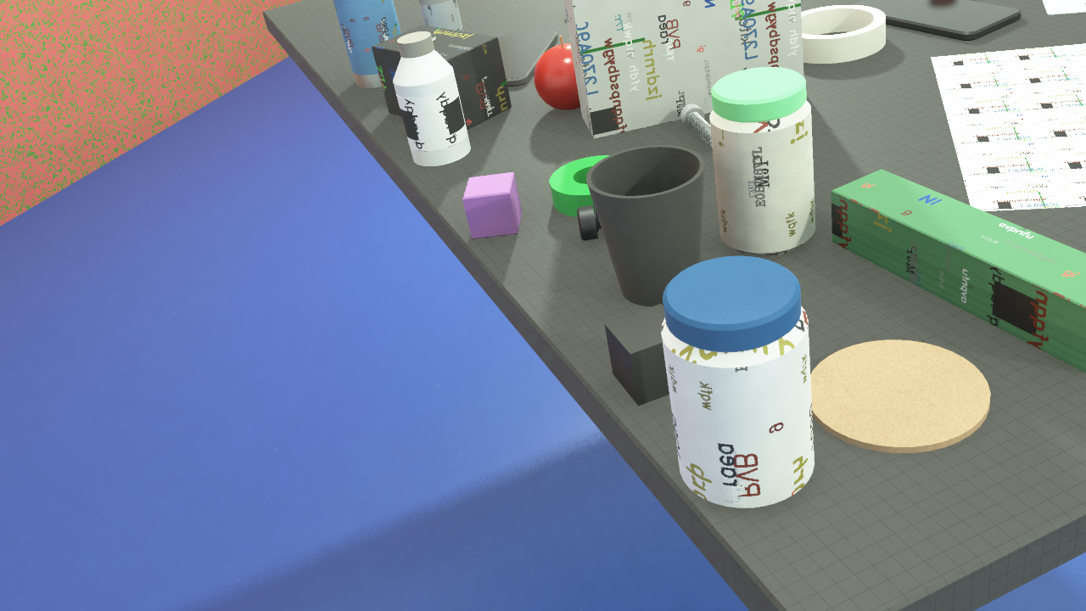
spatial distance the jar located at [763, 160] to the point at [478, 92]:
400mm
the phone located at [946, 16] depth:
1005mm
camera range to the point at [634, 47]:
884mm
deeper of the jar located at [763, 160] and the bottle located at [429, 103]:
The bottle
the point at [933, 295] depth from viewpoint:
631mm
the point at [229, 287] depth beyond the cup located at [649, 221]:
1651mm
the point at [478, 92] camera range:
988mm
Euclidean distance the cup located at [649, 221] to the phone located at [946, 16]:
546mm
